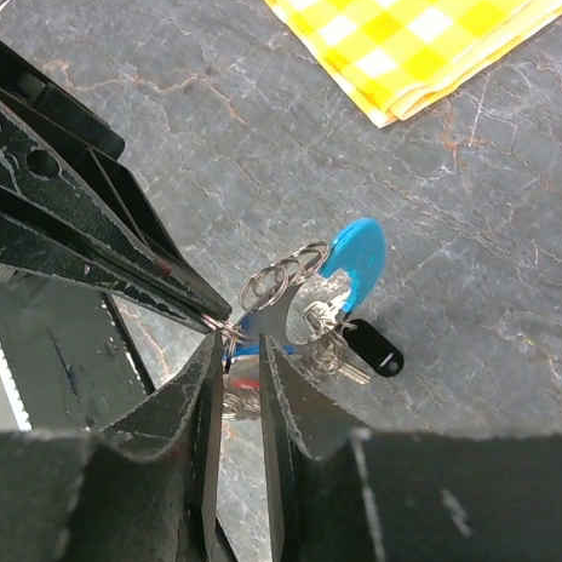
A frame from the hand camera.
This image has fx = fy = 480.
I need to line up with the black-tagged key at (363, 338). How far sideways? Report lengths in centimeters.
8.5 centimeters right.
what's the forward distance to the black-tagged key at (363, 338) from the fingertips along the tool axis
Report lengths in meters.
Approx. 0.103 meters.
